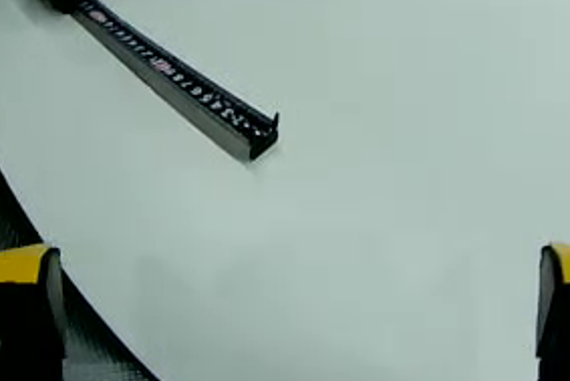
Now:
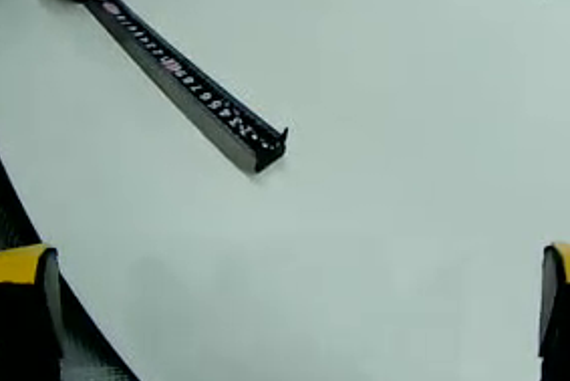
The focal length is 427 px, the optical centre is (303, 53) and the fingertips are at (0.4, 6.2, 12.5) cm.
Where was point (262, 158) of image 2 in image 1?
[256, 145]
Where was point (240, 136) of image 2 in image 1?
[233, 125]
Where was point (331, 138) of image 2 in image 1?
[324, 125]
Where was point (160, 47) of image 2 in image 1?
[148, 49]
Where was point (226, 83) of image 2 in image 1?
[216, 78]
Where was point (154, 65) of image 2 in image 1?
[144, 66]
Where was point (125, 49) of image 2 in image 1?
[114, 53]
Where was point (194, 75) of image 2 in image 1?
[183, 72]
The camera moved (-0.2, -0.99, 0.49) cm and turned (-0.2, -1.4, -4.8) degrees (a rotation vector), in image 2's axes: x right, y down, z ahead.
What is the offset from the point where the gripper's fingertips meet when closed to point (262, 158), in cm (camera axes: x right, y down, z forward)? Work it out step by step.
Same point in image 1: (256, 145)
Lens distortion: small
Without the rotation = (256, 145) rotated by (0.2, 1.4, 4.8) degrees = (259, 139)
Shift in y = 139 − 158 = -19 px
Pixels from centre = 139 − 53 = 86 px
Depth = (focal length × move down − pixels from centre × move ahead) / shift = (427 × (-0.99) − 86 × 0.49) / (-19) = (-422.73 − 42.14) / (-19) = -464.87 / (-19) = 24.5 cm
Right of the camera ≈ -2.4 cm
Down from the camera ≈ 6.2 cm
From the fingertips = (right, down, depth) − fingertips = (-2.4, 6.2, 24.5) − (0.4, 6.2, 12.5) = (-2.8, 0.0, 12.0) cm
Between the fingers? no
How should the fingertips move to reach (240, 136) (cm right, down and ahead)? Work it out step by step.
Same point in image 1: (233, 125)
Lens distortion: small
Without the rotation = (233, 125) rotated by (0.2, 1.4, 4.8) degrees = (238, 118)
Shift in y = 118 − 136 = -18 px
Pixels from centre = 118 − 53 = 65 px
Depth = (focal length × move down − pixels from centre × move ahead) / shift = (427 × (-0.99) − 65 × 0.49) / (-18) = (-422.73 − 31.85) / (-18) = -454.58 / (-18) = 25.3 cm
Right of the camera = (x − centre x) × depth / focal length = (240 − 303) × 25.3 / 427 = -3.7 cm
Down from the camera = (y − centre y) × depth / focal length = (136 − 53) × 25.3 / 427 = 4.9 cm
From the fingertips = (right, down, depth) − fingertips = (-3.7, 4.9, 25.3) − (0.4, 6.2, 12.5) = (-4.1, -1.3, 12.8) cm
Between the fingers? no
